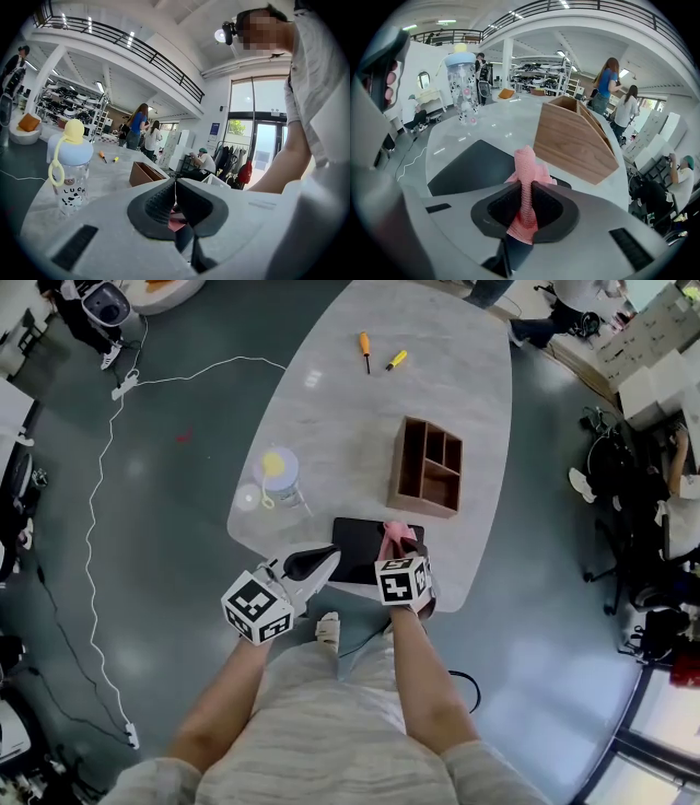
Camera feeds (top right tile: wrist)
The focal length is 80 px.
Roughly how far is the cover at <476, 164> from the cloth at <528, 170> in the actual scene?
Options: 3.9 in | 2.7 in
3.9 in
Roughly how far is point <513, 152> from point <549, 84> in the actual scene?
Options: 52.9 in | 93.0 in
93.0 in
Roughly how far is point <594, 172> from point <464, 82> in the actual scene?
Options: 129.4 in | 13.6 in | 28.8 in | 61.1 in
13.6 in
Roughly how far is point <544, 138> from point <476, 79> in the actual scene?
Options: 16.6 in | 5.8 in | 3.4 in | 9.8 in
9.8 in
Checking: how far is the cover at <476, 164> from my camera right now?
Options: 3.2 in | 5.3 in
5.3 in
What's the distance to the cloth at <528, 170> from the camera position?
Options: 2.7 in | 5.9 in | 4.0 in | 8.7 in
4.0 in
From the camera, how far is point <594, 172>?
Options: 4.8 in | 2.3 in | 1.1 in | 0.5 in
4.8 in
